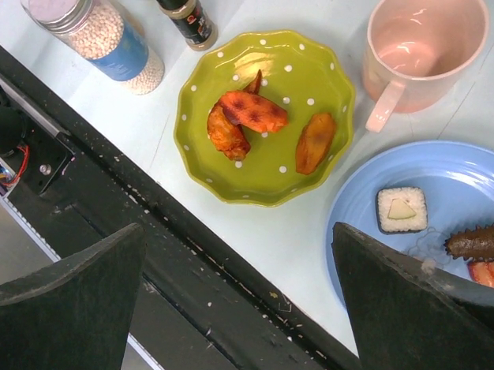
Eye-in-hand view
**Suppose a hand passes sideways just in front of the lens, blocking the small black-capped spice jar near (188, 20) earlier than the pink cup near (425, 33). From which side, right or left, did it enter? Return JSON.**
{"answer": "left"}

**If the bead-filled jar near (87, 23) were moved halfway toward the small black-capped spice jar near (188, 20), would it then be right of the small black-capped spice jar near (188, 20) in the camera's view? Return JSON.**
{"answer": "no"}

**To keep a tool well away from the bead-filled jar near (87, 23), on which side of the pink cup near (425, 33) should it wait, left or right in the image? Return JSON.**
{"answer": "right"}

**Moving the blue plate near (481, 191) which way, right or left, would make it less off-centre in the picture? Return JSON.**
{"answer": "left"}

